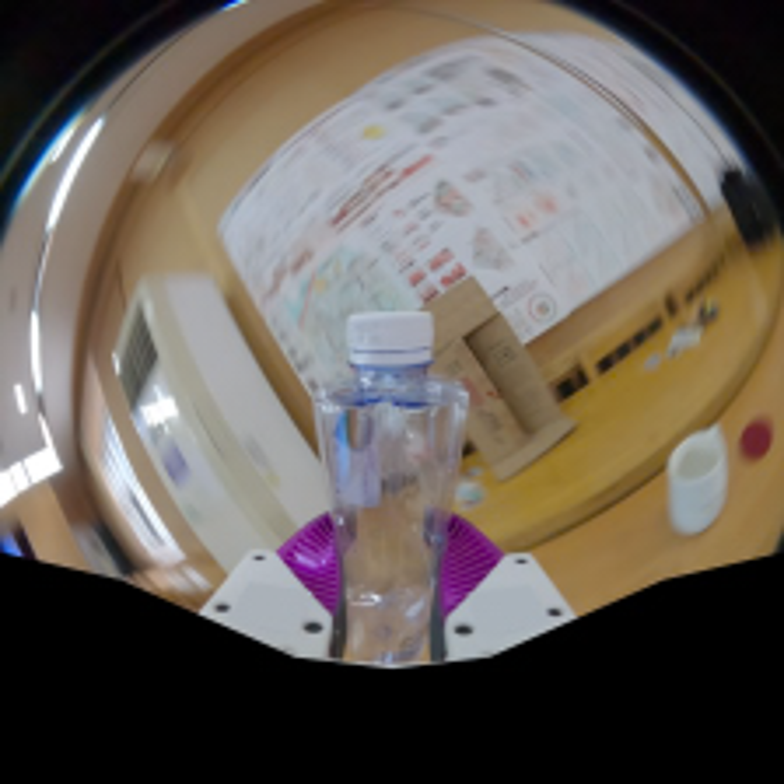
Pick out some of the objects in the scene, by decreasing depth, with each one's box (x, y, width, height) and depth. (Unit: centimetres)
1. white air conditioner: [116, 273, 213, 297]; 75.8 cm
2. large white poster: [220, 38, 480, 350]; 70.3 cm
3. brown cardboard box: [434, 340, 94, 126]; 67.4 cm

